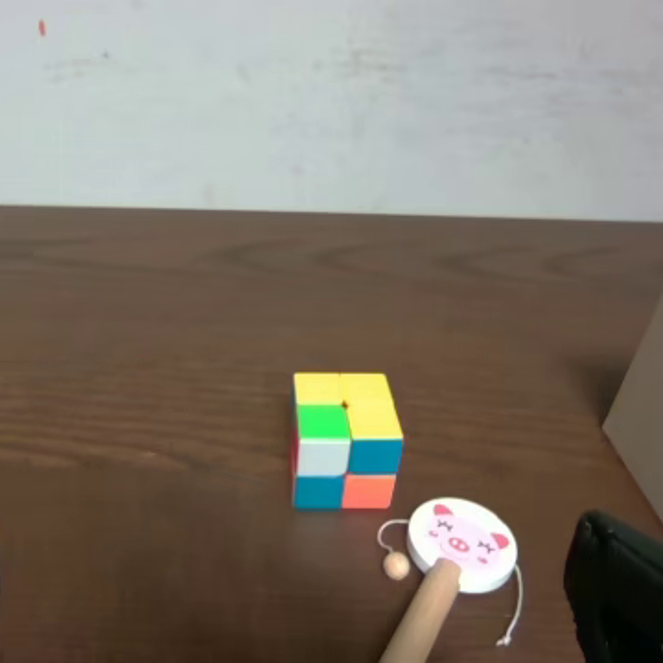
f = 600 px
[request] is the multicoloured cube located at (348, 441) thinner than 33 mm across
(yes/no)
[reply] No.
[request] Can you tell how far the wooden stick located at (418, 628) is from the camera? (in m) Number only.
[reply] 0.242
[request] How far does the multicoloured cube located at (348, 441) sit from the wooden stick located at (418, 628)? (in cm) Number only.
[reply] 8.3
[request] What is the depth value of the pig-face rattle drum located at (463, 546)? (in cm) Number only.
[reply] 27.7
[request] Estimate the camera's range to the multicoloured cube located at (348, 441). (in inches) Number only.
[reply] 11.0
